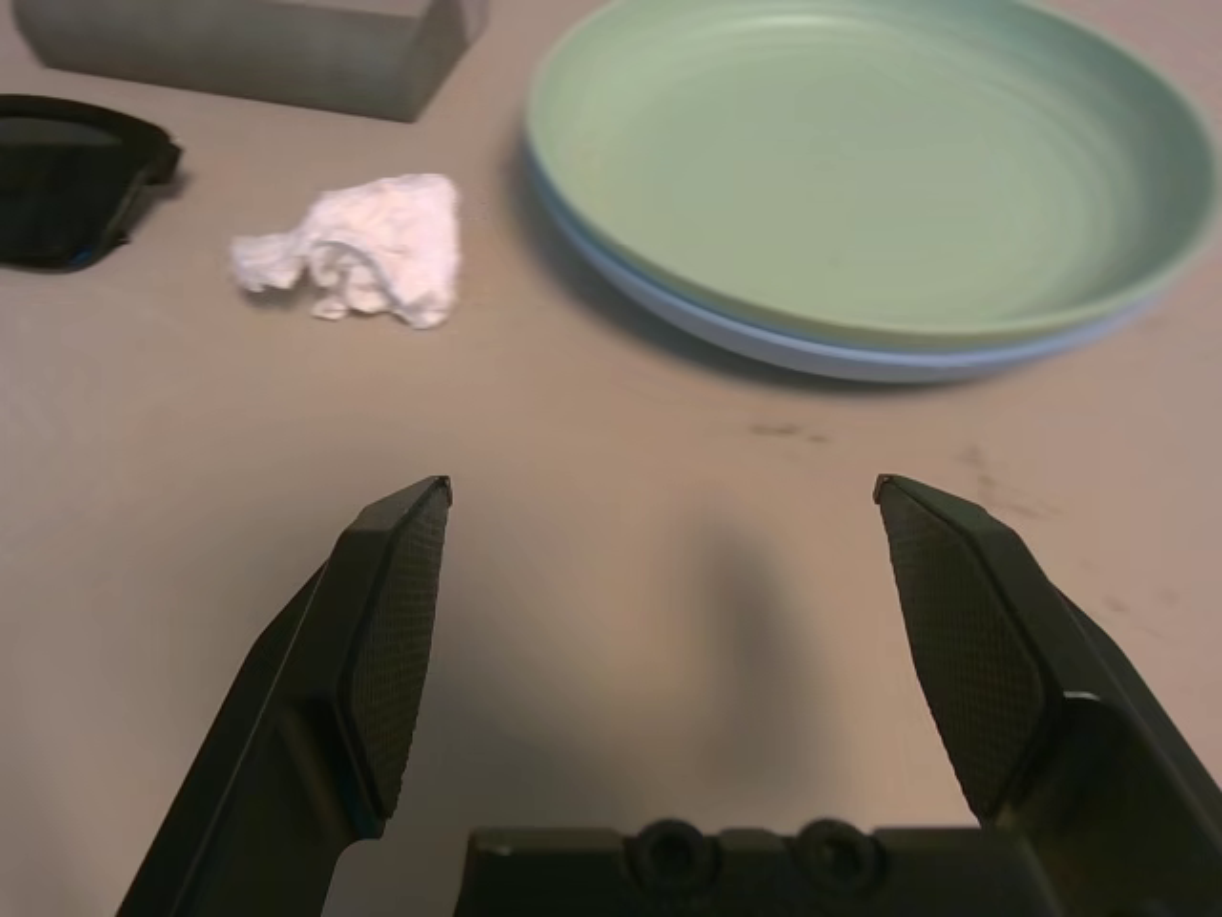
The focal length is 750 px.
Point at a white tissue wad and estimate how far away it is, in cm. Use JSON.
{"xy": [375, 243], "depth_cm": 21.1}
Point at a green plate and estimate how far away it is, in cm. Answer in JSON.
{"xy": [863, 172], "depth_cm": 24.8}
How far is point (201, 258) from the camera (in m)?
0.240
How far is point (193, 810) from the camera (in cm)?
6.6
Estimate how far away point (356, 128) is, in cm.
27.8
